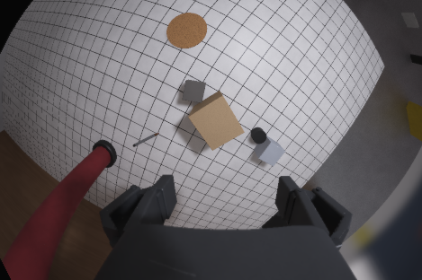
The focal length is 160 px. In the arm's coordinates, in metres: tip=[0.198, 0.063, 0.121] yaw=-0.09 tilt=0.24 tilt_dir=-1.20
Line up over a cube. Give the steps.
Cube: at (193, 91)
Spot straight below the gripper: (216, 121)
Offset right in the picture ≈ -0.044 m
Offset up in the picture ≈ 0.052 m
Picture right, in the arm's axes = (cos(yaw), sin(yaw)) = (cos(-0.09), sin(-0.09)) = (0.996, -0.090)
Picture up, in the arm's axes = (-sin(yaw), cos(yaw)) = (0.090, 0.996)
Move = offset right · picture right + offset up · picture up = -0.044 · (0.996, -0.090) + 0.052 · (0.090, 0.996) = (-0.039, 0.056) m
Goal = tip + move = (0.198, 0.063) + (-0.039, 0.056) = (0.159, 0.119) m
Length of the move = √((-0.039)² + 0.056²) = 0.068 m
Lined up before moving (within 0.02 m)? 0.068 ≥ 0.02, so no
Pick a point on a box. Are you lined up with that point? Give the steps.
Box: at (215, 120)
Spot straight below the gripper: (216, 121)
Offset right in the picture ≈ -0.001 m
Offset up in the picture ≈ 0.001 m
Picture right, in the arm's axes = (cos(yaw), sin(yaw)) = (cos(-0.09), sin(-0.09)) = (0.996, -0.090)
Picture up, in the arm's axes = (-sin(yaw), cos(yaw)) = (0.090, 0.996)
Move = offset right · picture right + offset up · picture up = -0.001 · (0.996, -0.090) + 0.001 · (0.090, 0.996) = (-0.001, 0.001) m
Goal = tip + move = (0.198, 0.063) + (-0.001, 0.001) = (0.197, 0.064) m
Length of the move = √((-0.001)² + 0.001²) = 0.001 m
Lined up (within 0.02 m)? 0.001 < 0.02, so yes
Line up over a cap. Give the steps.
Cap: at (258, 135)
Spot straight below the gripper: (216, 121)
Offset right in the picture ≈ 0.109 m
Offset up in the picture ≈ -0.059 m
Picture right, in the arm's axes = (cos(yaw), sin(yaw)) = (cos(-0.09), sin(-0.09)) = (0.996, -0.090)
Picture up, in the arm's axes = (-sin(yaw), cos(yaw)) = (0.090, 0.996)
Move = offset right · picture right + offset up · picture up = 0.109 · (0.996, -0.090) + (-0.059) · (0.090, 0.996) = (0.103, -0.069) m
Goal = tip + move = (0.198, 0.063) + (0.103, -0.069) = (0.301, -0.006) m
Length of the move = √(0.103² + (-0.069)²) = 0.124 m
Lined up before moving (within 0.02 m)? 0.124 ≥ 0.02, so no
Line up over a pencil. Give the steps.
Pencil: at (145, 139)
Spot straight below the gripper: (216, 121)
Offset right in the picture ≈ -0.189 m
Offset up in the picture ≈ -0.067 m
Picture right, in the arm's axes = (cos(yaw), sin(yaw)) = (cos(-0.09), sin(-0.09)) = (0.996, -0.090)
Picture up, in the arm's axes = (-sin(yaw), cos(yaw)) = (0.090, 0.996)
Move = offset right · picture right + offset up · picture up = -0.189 · (0.996, -0.090) + (-0.067) · (0.090, 0.996) = (-0.194, -0.050) m
Goal = tip + move = (0.198, 0.063) + (-0.194, -0.050) = (0.004, 0.013) m
Length of the move = √((-0.194)² + (-0.050)²) = 0.200 m
Lined up before moving (within 0.02 m)? 0.200 ≥ 0.02, so no
